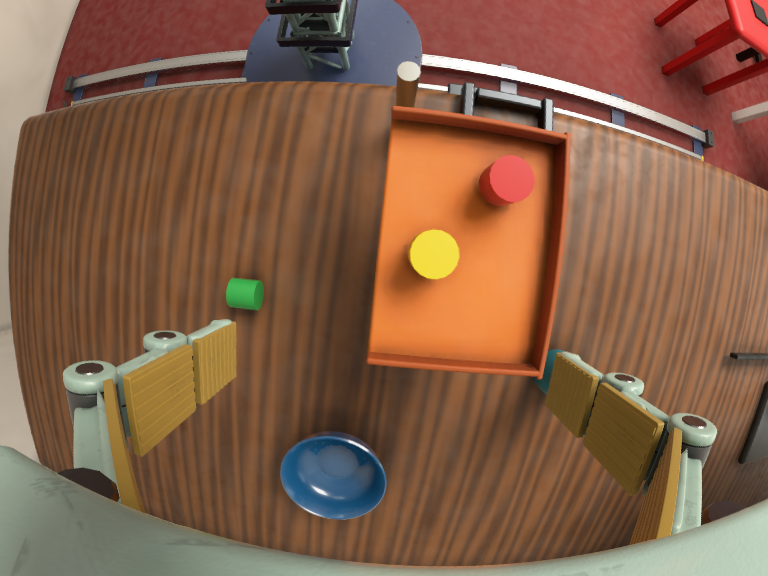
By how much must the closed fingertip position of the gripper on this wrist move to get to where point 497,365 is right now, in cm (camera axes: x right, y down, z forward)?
(8.5, 1.9, 9.1)

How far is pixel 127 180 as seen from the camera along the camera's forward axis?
0.41 meters

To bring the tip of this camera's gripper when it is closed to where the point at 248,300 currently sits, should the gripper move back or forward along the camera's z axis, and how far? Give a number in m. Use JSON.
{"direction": "forward", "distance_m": 0.202}

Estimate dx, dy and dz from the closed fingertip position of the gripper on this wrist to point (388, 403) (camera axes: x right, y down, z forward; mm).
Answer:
(-1, 99, 249)

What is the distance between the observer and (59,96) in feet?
3.66

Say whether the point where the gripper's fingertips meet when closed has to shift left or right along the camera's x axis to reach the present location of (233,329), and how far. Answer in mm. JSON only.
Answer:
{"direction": "left", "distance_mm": 86}

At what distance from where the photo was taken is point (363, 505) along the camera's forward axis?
0.42 metres

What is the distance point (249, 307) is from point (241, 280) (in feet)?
0.11

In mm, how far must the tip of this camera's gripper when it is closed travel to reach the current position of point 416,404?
270

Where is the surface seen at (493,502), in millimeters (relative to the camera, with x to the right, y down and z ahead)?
(158, 309, 463)

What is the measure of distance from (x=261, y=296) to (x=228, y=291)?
42 millimetres

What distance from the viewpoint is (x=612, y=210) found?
410 millimetres

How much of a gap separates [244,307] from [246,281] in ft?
0.10

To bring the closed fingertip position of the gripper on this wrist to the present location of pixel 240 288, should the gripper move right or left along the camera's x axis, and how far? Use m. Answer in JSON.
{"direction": "left", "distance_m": 0.166}

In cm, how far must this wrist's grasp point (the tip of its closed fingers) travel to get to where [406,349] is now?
10.2

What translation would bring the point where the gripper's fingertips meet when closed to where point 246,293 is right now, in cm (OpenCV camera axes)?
(-15.9, -3.7, 20.1)

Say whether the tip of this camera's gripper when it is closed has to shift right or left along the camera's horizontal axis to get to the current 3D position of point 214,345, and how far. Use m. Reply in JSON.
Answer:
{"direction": "left", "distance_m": 0.088}

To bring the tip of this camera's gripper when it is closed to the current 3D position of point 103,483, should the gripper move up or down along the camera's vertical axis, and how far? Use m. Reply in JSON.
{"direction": "up", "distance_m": 0.019}

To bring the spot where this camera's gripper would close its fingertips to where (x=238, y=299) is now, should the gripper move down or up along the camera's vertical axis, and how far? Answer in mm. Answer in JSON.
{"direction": "up", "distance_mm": 30}

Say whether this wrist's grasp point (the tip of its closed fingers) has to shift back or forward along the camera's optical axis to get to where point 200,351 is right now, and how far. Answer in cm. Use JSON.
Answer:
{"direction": "back", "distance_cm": 4.2}
